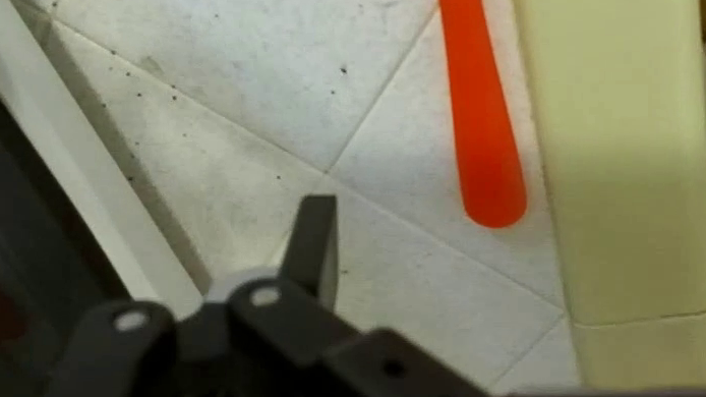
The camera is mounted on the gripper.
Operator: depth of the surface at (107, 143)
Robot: 29.0 centimetres.
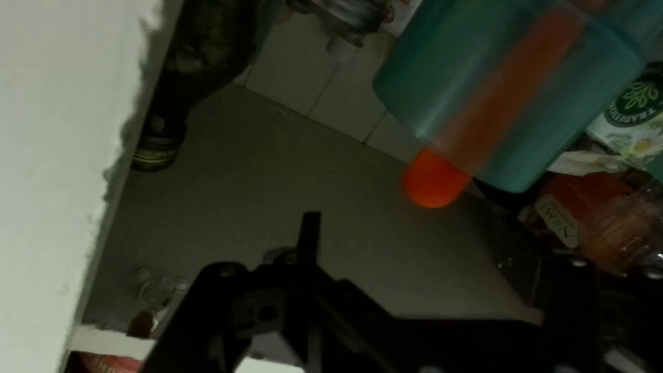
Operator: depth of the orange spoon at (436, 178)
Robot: 14.9 centimetres.
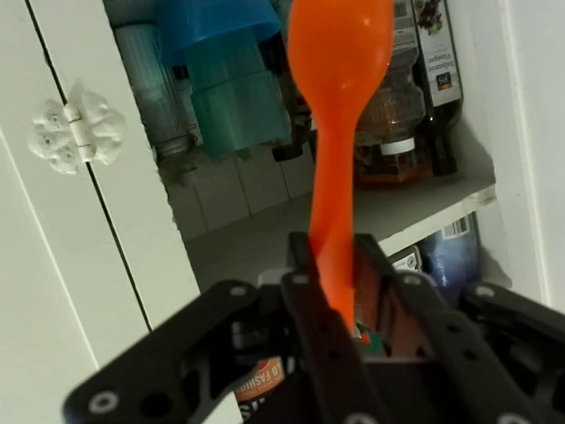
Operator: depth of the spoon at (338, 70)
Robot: 16.8 centimetres.
